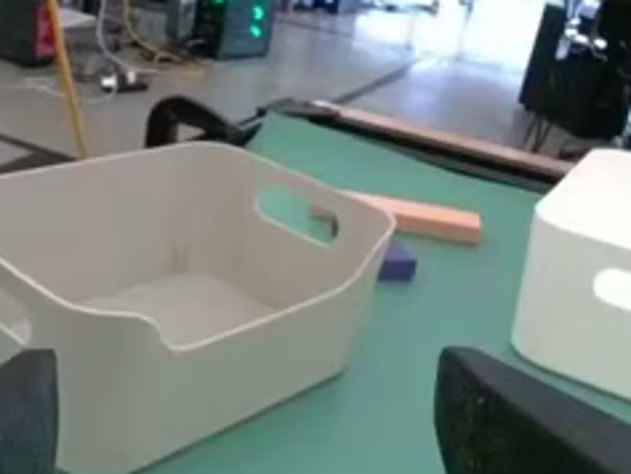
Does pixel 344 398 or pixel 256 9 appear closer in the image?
pixel 344 398

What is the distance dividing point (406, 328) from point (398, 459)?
0.401 ft

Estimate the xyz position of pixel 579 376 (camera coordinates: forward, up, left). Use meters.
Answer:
(0.477, -0.073, -0.134)

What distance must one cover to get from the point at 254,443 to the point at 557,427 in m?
0.303

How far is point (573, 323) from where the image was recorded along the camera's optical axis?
1.540ft

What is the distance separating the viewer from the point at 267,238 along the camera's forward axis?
18.82 inches

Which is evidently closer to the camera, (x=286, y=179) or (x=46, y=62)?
(x=286, y=179)

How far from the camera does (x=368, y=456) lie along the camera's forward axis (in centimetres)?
38.5

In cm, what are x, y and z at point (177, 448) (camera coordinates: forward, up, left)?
(35.5, -8.8, 5.8)

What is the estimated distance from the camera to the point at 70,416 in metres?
0.316

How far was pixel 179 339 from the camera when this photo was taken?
1.447 ft

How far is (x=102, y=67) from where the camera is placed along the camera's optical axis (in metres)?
3.920

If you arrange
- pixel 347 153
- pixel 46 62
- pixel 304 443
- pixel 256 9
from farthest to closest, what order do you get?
pixel 256 9, pixel 46 62, pixel 347 153, pixel 304 443

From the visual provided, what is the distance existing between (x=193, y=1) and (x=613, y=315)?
4.249 metres

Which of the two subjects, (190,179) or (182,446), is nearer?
(182,446)

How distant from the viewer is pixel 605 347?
466 millimetres

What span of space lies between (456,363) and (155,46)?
14.286ft

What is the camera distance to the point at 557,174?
0.773m

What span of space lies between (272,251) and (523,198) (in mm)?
317

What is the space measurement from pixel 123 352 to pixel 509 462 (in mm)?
229

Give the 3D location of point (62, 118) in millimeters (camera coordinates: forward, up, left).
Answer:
(3304, 469, 998)

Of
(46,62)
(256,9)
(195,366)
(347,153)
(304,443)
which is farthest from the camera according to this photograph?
(256,9)

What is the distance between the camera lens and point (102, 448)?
1.057 feet
